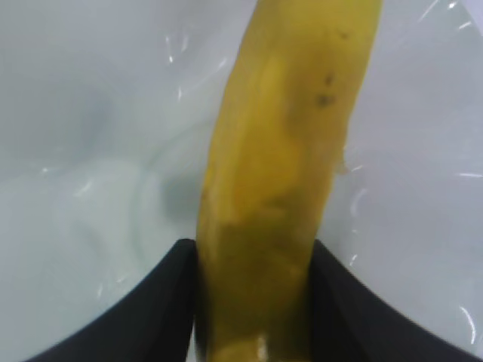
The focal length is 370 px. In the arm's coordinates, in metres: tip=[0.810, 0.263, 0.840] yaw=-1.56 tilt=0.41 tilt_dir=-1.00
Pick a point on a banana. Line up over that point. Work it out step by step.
Banana: pixel (279, 165)
Going straight down, the gripper lands at: (248, 266)
Gap right in the image ≈ -0.002 m
Gap up in the image ≈ 0.037 m
Image right, in the arm's axes = (cos(yaw), sin(yaw)) = (cos(-1.56), sin(-1.56)) = (0.011, -1.000)
Image up, in the arm's axes = (-sin(yaw), cos(yaw)) = (1.000, 0.011)
Move = gap right × image right + gap up × image up = -0.002 × (0.011, -1.000) + 0.037 × (1.000, 0.011) = (0.037, 0.002) m
New position = tip + move = (0.810, 0.263) + (0.037, 0.002) = (0.847, 0.265) m
Length of the move = √(0.037² + 0.002²) = 0.037 m
Lined up before the move (within 0.02 m)? 0.037 ≥ 0.02, so no
